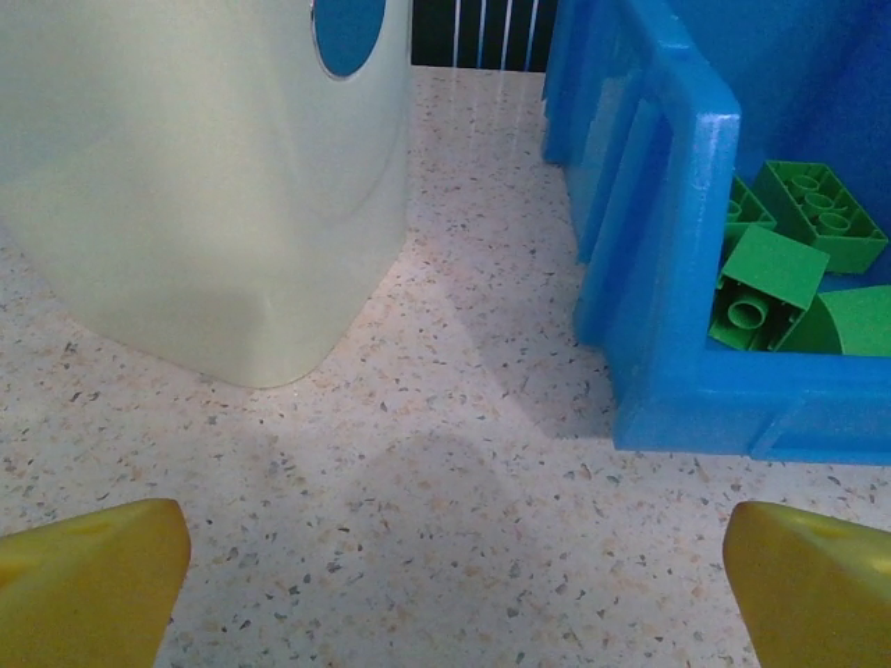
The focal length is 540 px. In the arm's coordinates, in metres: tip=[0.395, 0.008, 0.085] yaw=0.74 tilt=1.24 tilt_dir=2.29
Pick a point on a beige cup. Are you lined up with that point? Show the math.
Beige cup: pixel (209, 181)
Going straight down, the gripper lands at: (435, 645)
Offset right in the image ≈ -0.061 m
Offset up in the image ≈ 0.077 m
Image right, in the arm's axes = (cos(yaw), sin(yaw)) = (cos(0.74), sin(0.74)) = (0.738, 0.674)
Image up, in the arm's axes = (-sin(yaw), cos(yaw)) = (-0.674, 0.738)
Move = offset right × image right + offset up × image up = -0.061 × (0.738, 0.674) + 0.077 × (-0.674, 0.738) = (-0.097, 0.016) m
Goal = tip + move = (0.395, 0.008) + (-0.097, 0.016) = (0.298, 0.024) m
Distance to move = √((-0.097)² + 0.016²) = 0.098 m
Lined up (within 0.02 m)? 0.098 ≥ 0.02, so no
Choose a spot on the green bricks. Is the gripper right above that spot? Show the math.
Green bricks: pixel (787, 265)
Going straight down, the gripper lands at: (435, 645)
Offset right in the image ≈ 0.129 m
Offset up in the image ≈ 0.122 m
Image right, in the arm's axes = (cos(yaw), sin(yaw)) = (cos(0.74), sin(0.74)) = (0.738, 0.674)
Image up, in the arm's axes = (-sin(yaw), cos(yaw)) = (-0.674, 0.738)
Move = offset right × image right + offset up × image up = 0.129 × (0.738, 0.674) + 0.122 × (-0.674, 0.738) = (0.013, 0.177) m
Goal = tip + move = (0.395, 0.008) + (0.013, 0.177) = (0.408, 0.185) m
Distance to move = √(0.013² + 0.177²) = 0.177 m
Lined up (within 0.02 m)? 0.177 ≥ 0.02, so no
